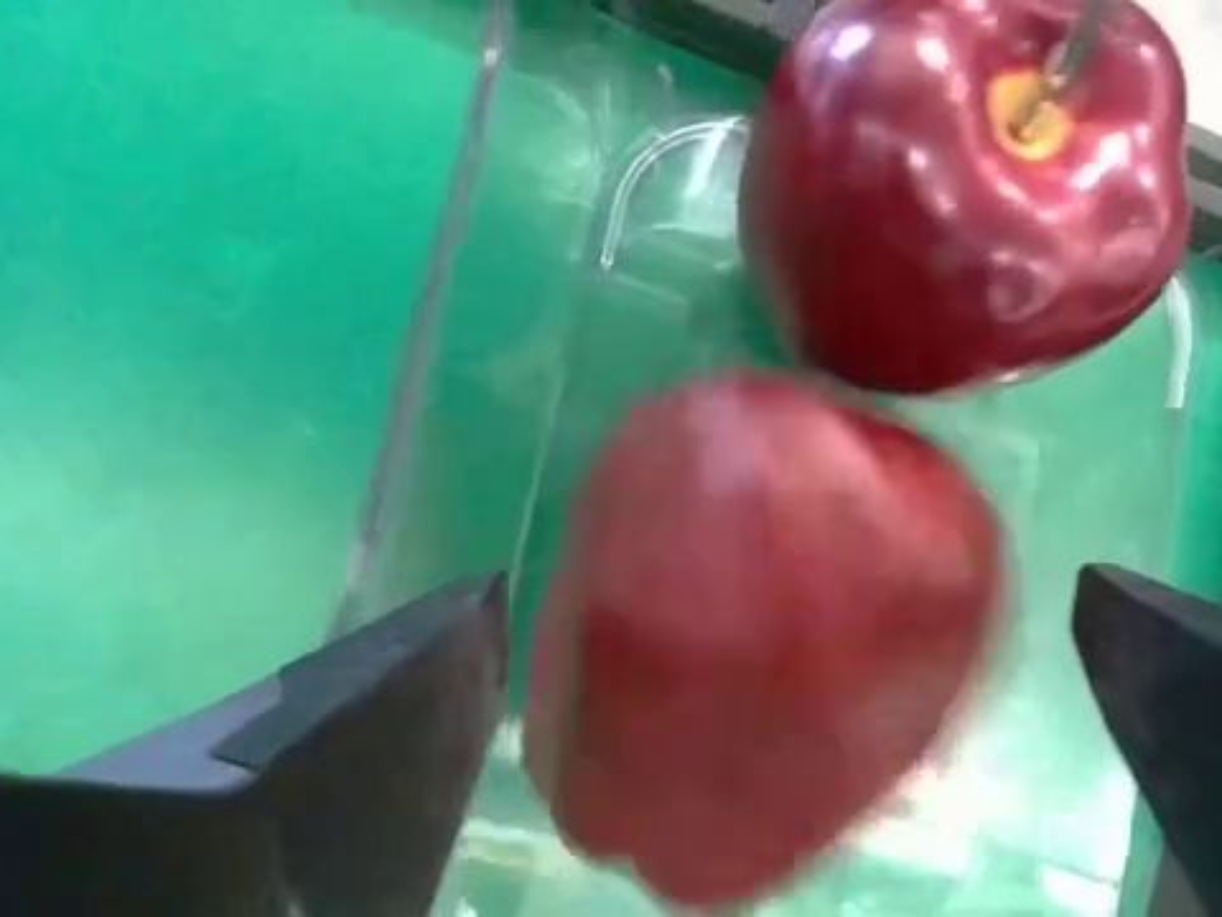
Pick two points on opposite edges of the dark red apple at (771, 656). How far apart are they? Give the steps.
Actual size ≈ 5.9 cm
Edges: (563, 569), (941, 728)
Apparent size = √((941 − 563)² + (728 − 569)²) = 410 px
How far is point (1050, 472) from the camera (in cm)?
19.7
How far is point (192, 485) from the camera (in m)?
0.174
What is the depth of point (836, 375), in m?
0.136
